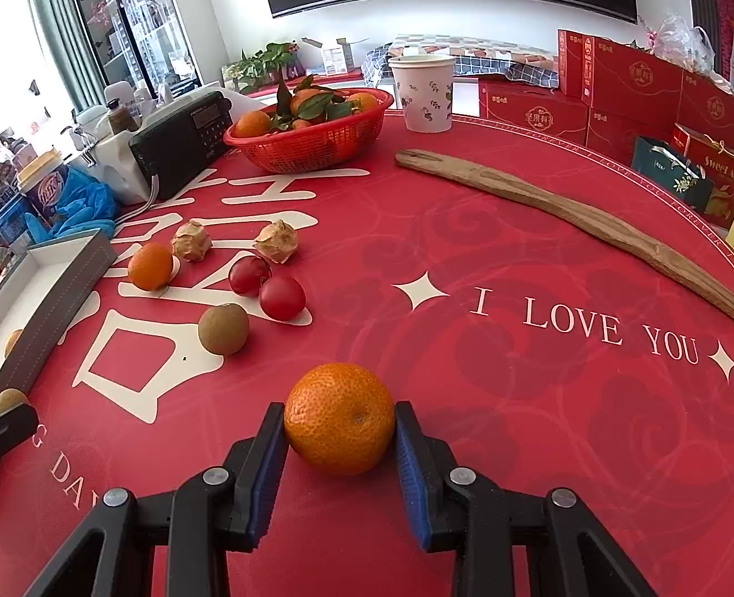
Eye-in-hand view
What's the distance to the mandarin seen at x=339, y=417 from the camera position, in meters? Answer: 0.097
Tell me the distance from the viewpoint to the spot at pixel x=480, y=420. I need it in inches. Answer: 4.9
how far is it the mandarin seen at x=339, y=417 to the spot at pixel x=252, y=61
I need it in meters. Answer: 2.114
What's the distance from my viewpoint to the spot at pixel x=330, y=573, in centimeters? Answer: 8.9
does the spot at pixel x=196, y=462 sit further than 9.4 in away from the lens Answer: No.
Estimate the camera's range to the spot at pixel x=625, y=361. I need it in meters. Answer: 0.128
